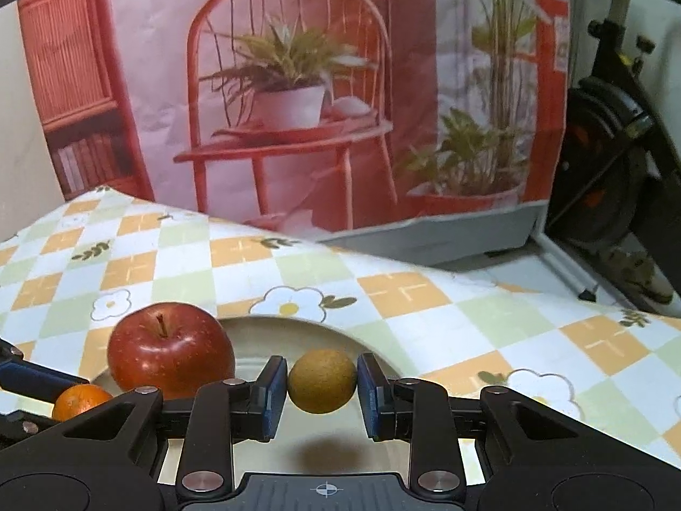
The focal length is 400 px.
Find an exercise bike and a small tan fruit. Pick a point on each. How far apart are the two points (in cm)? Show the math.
Exercise bike: pixel (622, 178), depth ~ 81.6 cm
Small tan fruit: pixel (323, 377), depth ~ 13.9 cm
Gap in the image plane ~ 82.7 cm
Depth gap = 81.6 - 13.9 = 67.7 cm
Straight-line distance = sqrt(gap in the image plane**2 + depth gap**2) = sqrt(82.7**2 + 67.7**2) = 106.9 cm
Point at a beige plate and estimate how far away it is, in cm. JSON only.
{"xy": [332, 443], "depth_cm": 18.9}
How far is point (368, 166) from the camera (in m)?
0.877
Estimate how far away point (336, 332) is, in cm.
22.5
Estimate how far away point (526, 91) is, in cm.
83.4
